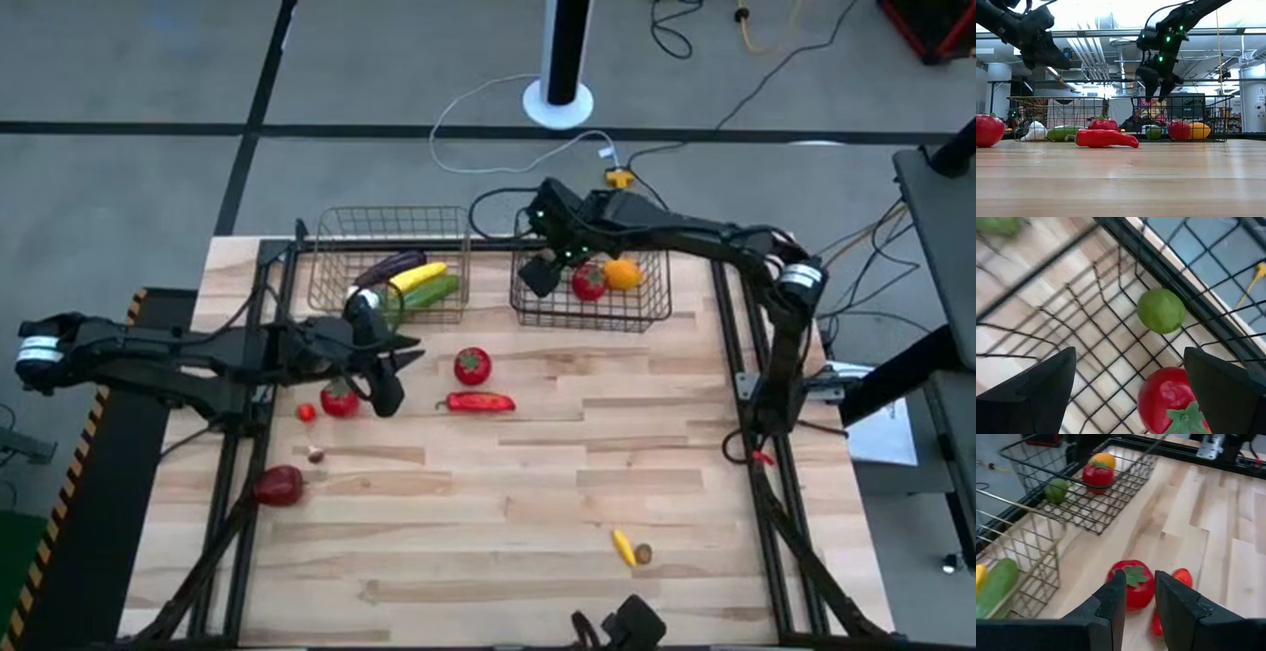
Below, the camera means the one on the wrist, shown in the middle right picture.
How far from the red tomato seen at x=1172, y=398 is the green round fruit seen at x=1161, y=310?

8.2 centimeters

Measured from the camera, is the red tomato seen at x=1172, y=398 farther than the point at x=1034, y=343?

no

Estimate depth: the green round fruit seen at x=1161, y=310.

19.5 centimeters

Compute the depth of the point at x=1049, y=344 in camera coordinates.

22.3 centimeters

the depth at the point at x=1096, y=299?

23.2 centimeters

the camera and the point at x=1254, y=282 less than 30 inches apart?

no

